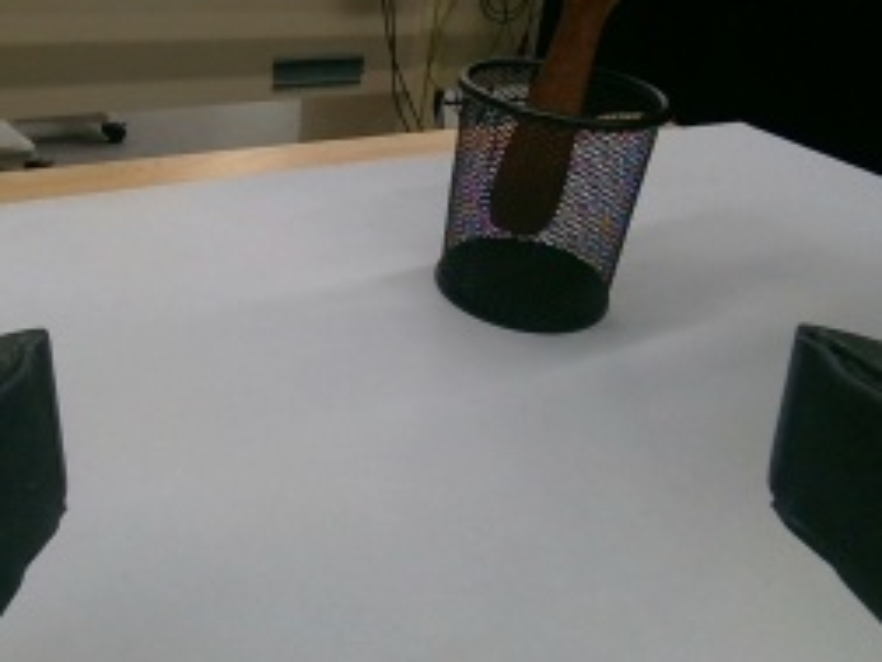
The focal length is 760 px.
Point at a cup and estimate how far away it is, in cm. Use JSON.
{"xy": [530, 281], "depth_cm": 32.5}
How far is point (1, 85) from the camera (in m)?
1.328
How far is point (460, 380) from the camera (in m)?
0.300
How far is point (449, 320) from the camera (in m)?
0.337
